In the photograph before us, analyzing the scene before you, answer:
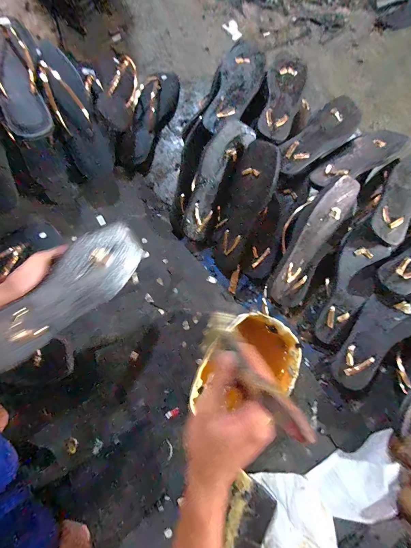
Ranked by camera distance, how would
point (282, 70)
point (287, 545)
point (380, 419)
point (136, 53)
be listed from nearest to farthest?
point (287, 545) < point (380, 419) < point (282, 70) < point (136, 53)

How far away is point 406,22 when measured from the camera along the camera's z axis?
739mm

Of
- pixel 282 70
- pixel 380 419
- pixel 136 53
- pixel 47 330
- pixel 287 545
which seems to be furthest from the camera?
pixel 136 53

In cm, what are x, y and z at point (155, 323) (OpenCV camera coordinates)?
(-9.8, 9.7, 50.8)

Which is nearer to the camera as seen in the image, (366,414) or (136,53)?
(366,414)

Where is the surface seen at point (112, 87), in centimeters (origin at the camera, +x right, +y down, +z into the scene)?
(-19.1, -38.3, 53.0)

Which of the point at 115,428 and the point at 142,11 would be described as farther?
the point at 142,11

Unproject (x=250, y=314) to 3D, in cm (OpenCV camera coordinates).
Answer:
(7.5, 6.7, 42.5)

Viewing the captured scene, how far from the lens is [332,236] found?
0.48m

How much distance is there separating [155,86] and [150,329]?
54.5 cm

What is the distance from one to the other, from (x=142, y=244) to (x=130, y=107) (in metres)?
0.31

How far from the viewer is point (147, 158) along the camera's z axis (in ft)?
1.97

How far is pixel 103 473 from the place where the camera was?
420 mm

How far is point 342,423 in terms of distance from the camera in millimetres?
465

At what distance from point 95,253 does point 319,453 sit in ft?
1.64

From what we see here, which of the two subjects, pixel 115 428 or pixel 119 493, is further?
pixel 115 428

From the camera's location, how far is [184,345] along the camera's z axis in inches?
19.74

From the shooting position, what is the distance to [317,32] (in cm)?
68.7

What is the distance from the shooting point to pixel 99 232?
0.37 metres

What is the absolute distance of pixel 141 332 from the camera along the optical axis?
1.645 ft

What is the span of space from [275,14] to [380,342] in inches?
34.17

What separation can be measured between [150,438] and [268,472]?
0.685ft

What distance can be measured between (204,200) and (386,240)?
341 mm
